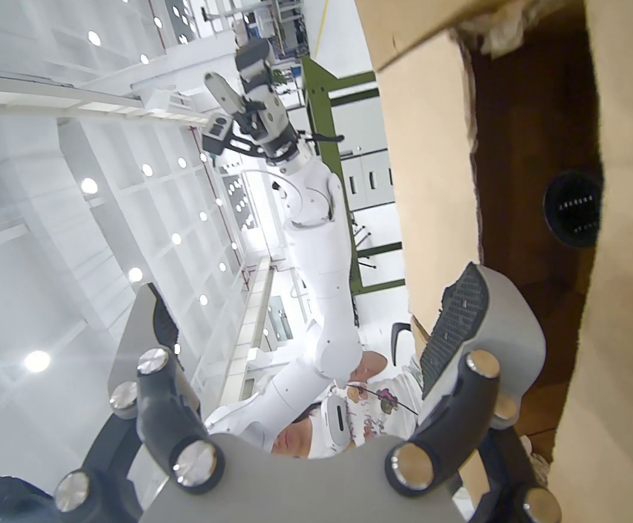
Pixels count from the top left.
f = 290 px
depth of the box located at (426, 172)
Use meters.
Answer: 0.172 m
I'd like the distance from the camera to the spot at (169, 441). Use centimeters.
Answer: 6.0 cm
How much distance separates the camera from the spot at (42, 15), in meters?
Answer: 3.661 m
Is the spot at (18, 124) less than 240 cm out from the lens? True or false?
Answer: false
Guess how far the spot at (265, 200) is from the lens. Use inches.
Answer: 267.0 in
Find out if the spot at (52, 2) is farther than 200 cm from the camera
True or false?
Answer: true
